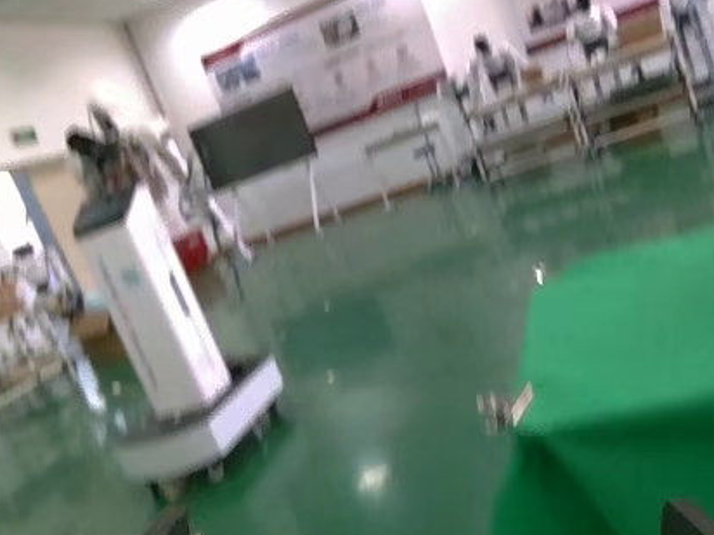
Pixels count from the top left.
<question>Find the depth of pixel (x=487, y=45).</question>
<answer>23.4 ft</answer>
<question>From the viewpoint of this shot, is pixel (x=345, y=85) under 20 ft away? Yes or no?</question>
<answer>no</answer>
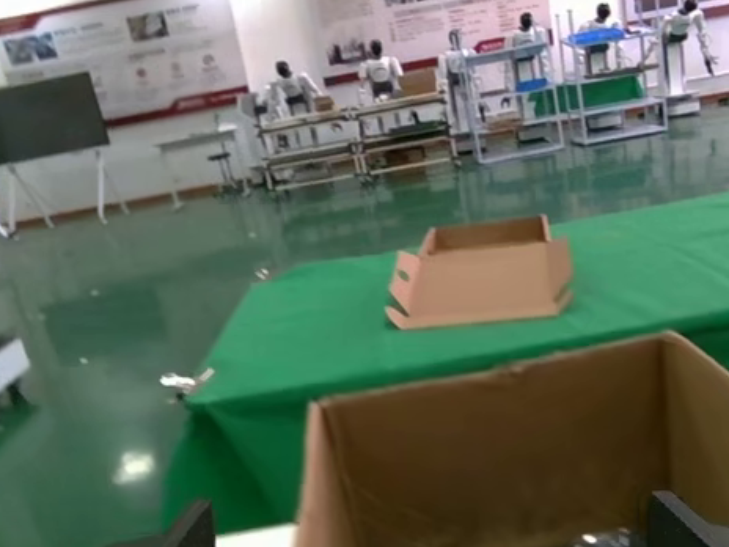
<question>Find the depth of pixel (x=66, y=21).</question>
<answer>24.4 ft</answer>
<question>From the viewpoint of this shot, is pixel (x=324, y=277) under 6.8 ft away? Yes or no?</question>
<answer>yes</answer>
